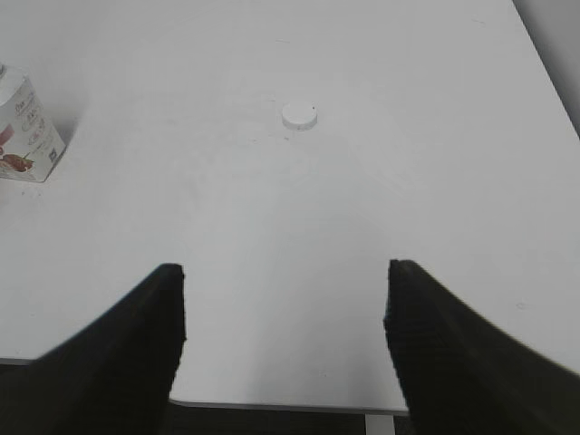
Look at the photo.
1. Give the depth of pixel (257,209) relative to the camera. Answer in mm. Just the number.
403
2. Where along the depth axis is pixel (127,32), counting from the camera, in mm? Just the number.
543
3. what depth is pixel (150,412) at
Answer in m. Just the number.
0.094
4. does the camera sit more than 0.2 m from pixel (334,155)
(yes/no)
Yes.
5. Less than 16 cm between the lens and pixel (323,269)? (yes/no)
No.
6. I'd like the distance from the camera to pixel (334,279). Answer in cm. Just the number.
36.7
